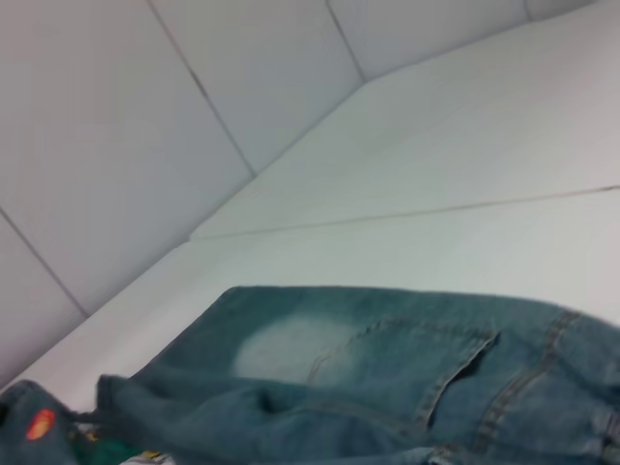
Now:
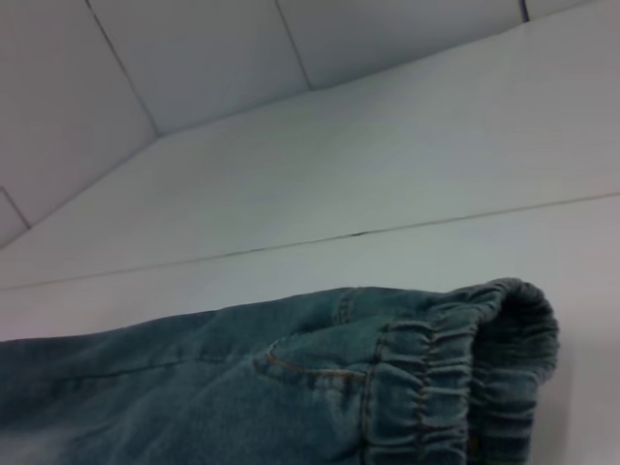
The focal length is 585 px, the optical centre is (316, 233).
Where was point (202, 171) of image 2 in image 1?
[413, 119]
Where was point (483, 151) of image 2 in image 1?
out of view
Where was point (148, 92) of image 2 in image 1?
[354, 39]
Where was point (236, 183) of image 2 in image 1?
[452, 131]
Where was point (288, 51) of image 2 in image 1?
out of view
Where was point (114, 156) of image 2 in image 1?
[323, 105]
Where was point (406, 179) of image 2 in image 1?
out of view
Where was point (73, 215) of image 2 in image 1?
[291, 164]
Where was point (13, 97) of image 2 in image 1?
[238, 56]
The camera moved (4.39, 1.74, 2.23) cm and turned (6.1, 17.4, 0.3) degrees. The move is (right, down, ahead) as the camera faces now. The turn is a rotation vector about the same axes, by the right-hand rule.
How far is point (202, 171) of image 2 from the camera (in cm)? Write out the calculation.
In image 1: (413, 119)
Lens distortion: small
Corrected for the turn = (413, 119) rotated by (-6.1, -17.4, -0.3) degrees = (233, 183)
Parallax in x = 233 - 202 = 31 px
Pixels from centre = 233 - 316 = -83 px
Depth = (focal length × move right - pixels from centre × move ahead) / parallax = (585 × 4.39 - (-83) × 2.23) / 31 = (2568.15 - (-185.09)) / 31 = 2753.24 / 31 = 88.8 cm
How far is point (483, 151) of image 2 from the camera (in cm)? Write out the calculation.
In image 1: out of view, so can't triangulate
Depth ≈ 56.3 cm
